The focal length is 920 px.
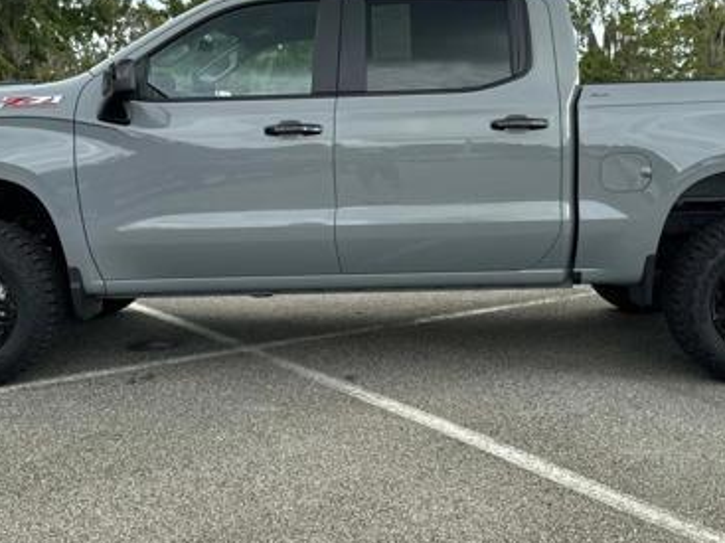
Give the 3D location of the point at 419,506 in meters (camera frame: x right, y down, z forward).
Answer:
(0.20, 0.79, 3.16)

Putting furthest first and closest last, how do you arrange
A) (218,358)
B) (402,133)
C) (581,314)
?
1. (581,314)
2. (218,358)
3. (402,133)

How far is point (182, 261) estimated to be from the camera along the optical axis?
14.7 feet

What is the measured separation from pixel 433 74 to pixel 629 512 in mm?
2313

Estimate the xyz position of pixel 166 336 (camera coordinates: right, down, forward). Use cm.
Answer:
(-121, 40, 581)

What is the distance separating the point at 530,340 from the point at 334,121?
78.3 inches

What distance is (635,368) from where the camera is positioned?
4.88m

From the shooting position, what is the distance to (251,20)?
4.54 m

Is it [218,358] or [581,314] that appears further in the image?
[581,314]

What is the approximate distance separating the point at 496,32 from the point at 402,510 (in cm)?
250

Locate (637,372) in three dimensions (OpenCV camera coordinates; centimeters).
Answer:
(143, 52, 480)

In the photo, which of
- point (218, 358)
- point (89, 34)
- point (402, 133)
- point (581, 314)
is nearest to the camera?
point (402, 133)

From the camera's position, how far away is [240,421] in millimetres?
4098

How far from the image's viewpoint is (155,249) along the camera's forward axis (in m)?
4.47

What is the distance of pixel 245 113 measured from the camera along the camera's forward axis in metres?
4.40

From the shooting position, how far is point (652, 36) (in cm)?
2823

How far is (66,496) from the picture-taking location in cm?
333

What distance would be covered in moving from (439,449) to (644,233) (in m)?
1.57

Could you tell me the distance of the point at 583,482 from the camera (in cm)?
333

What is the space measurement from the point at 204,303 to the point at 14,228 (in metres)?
2.45

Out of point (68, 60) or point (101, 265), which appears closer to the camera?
point (101, 265)

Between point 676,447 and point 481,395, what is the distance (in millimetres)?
1005

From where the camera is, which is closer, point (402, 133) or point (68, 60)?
point (402, 133)
